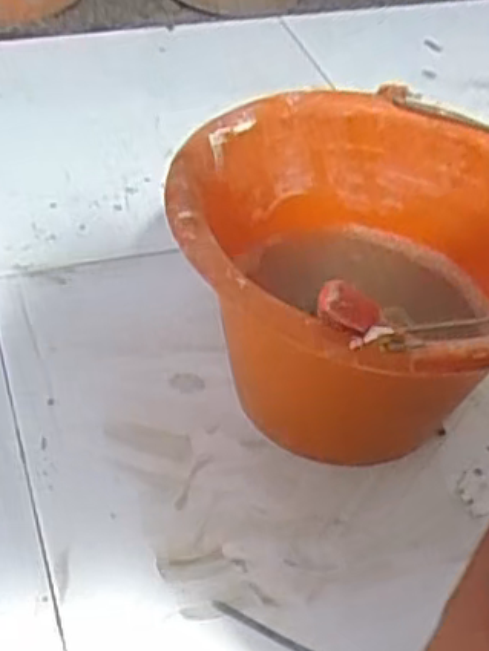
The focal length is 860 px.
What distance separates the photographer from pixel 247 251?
2.037ft

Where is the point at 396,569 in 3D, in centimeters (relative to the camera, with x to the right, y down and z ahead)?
(9.5, 15.3, 53.2)

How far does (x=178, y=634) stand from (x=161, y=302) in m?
0.29

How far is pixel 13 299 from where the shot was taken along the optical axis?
680mm

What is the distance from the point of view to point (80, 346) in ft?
2.13

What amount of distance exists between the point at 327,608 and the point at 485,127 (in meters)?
0.33

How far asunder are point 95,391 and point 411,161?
276mm

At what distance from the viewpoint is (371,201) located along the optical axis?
0.65 m

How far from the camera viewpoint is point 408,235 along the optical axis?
25.35 inches

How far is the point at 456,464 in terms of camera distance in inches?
23.75

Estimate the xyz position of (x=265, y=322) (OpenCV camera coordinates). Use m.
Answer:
(0.011, -0.001, 0.451)

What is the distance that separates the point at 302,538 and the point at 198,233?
20.5 centimetres

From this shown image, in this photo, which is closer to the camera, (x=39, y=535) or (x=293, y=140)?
(x=39, y=535)

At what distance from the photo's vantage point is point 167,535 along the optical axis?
1.759ft

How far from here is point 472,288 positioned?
606mm

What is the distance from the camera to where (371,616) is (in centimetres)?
50.5

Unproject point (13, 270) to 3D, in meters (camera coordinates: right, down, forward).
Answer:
(-0.191, -0.045, 0.710)

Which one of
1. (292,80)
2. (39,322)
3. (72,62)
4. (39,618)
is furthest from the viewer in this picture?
(292,80)

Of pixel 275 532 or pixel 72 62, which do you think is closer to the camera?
pixel 275 532

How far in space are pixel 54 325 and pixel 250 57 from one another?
1.872ft

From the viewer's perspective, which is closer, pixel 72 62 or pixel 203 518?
pixel 203 518

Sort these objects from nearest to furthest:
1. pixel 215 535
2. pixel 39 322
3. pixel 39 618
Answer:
pixel 39 618 → pixel 215 535 → pixel 39 322

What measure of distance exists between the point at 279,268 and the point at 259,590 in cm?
23.3
